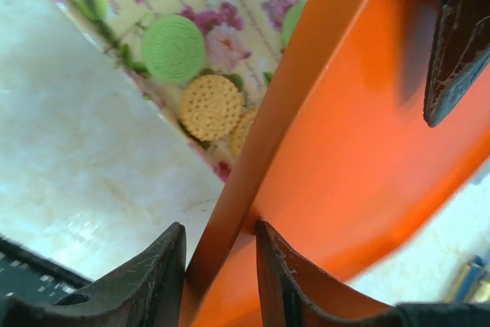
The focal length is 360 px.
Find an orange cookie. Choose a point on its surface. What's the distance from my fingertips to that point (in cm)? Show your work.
Where the fingertips would meet: pixel (221, 228), depth ~ 14.9 cm
Orange cookie: pixel (211, 98), depth ~ 25.9 cm
Ahead = object depth - fingertip depth = 25.9 - 14.9 = 11.0 cm
Right of the fingertips ~ -1.0 cm
Down from the fingertips ~ -7.9 cm
Distance = sqrt(ahead**2 + right**2 + down**2) = sqrt(11.0**2 + (-1.0)**2 + (-7.9)**2) = 13.6 cm
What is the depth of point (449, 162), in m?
0.260
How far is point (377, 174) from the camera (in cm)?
19.4
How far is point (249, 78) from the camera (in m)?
0.281
